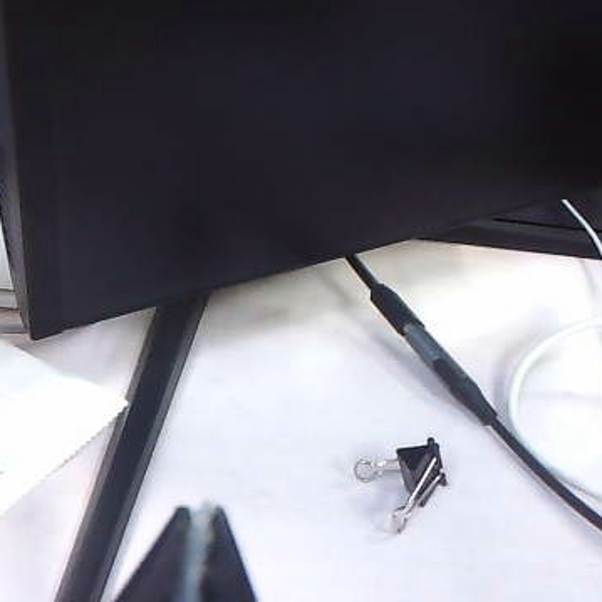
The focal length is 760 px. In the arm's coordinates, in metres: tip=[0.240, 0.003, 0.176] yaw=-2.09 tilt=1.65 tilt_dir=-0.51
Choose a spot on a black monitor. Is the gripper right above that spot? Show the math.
Black monitor: pixel (306, 42)
Where the gripper would land: below the image
Offset right in the image ~ 0.016 m
Offset up in the image ~ 0.235 m
Image right, in the arm's axes = (cos(yaw), sin(yaw)) = (cos(-2.09), sin(-2.09)) = (-0.496, -0.868)
Image up, in the arm's axes = (-sin(yaw), cos(yaw)) = (0.868, -0.496)
Move = offset right * image right + offset up * image up = 0.016 * (-0.496, -0.868) + 0.235 * (0.868, -0.496) = (0.196, -0.130) m
Goal = tip + move = (0.240, 0.003) + (0.196, -0.130) = (0.436, -0.127) m
Distance to move = sqrt(0.196**2 + (-0.130)**2) = 0.235 m
Lined up (within 0.02 m)? 0.235 >= 0.02, so no
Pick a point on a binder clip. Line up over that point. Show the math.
Binder clip: pixel (418, 461)
Where the gripper would land: below the image
Offset right in the image ~ 0.077 m
Offset up in the image ~ 0.166 m
Image right, in the arm's axes = (cos(yaw), sin(yaw)) = (cos(-2.09), sin(-2.09)) = (-0.496, -0.868)
Image up, in the arm's axes = (-sin(yaw), cos(yaw)) = (0.868, -0.496)
Move = offset right * image right + offset up * image up = 0.077 * (-0.496, -0.868) + 0.166 * (0.868, -0.496) = (0.106, -0.149) m
Goal = tip + move = (0.240, 0.003) + (0.106, -0.149) = (0.346, -0.146) m
Distance to move = sqrt(0.106**2 + (-0.149)**2) = 0.183 m
Lined up to begin with (within 0.02 m)? 0.183 >= 0.02, so no
